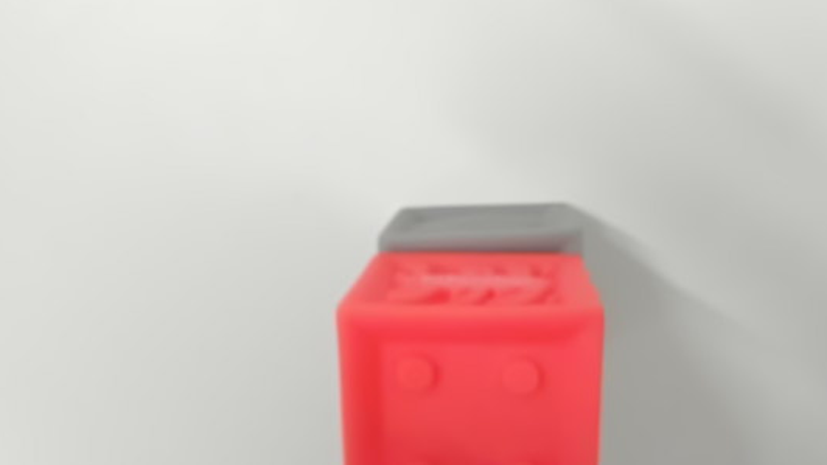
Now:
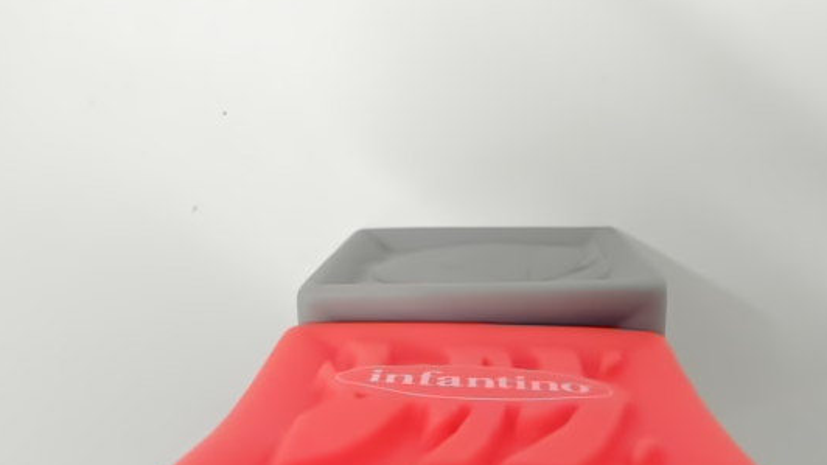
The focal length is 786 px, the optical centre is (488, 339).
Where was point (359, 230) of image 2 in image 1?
[403, 208]
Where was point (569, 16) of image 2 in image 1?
[533, 70]
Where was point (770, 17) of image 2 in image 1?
[658, 68]
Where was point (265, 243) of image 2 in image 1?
[341, 217]
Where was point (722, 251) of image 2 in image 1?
[635, 217]
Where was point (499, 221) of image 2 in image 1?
[492, 200]
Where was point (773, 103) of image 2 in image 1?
[663, 121]
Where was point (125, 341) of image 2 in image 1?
[251, 282]
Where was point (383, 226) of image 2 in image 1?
[417, 204]
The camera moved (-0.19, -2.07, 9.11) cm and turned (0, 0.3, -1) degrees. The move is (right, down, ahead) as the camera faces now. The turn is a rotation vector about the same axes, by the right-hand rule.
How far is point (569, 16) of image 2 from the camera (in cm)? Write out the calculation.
Match in image 1: (533, 70)
Lens distortion: small
Without the rotation = (533, 70) rotated by (0, -0.3, 1) degrees = (534, 71)
Shift in y = 71 - 16 = 55 px
Pixels from centre = 71 - 339 = -268 px
Depth = (focal length * move down - pixels from centre * move ahead) / shift = (786 * (-2.07) - (-268) * 9.11) / 55 = (-1627.02 - (-2441.48)) / 55 = 814.46 / 55 = 14.8 cm
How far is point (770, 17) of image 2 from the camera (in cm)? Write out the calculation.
Match in image 1: (658, 68)
Lens distortion: small
Without the rotation = (658, 68) rotated by (0, -0.3, 1) degrees = (658, 71)
Shift in x = 658 - 770 = -112 px
Pixels from centre = 658 - 488 = 170 px
Depth = (focal length * move right - pixels from centre * move ahead) / shift = (786 * (-0.19) - 170 * 9.11) / (-112) = (-149.34 - 1548.7) / (-112) = -1698.04 / (-112) = 15.2 cm
